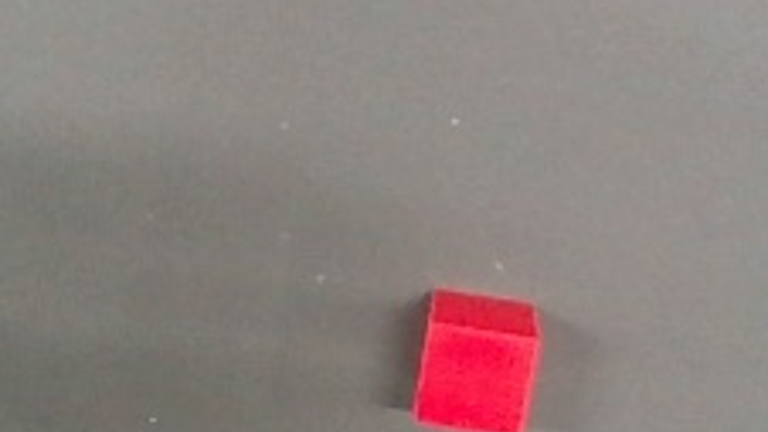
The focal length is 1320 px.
would the red cube be more than 8 cm across
True or false?

false

Camera distance of the red cube?

42.0 cm

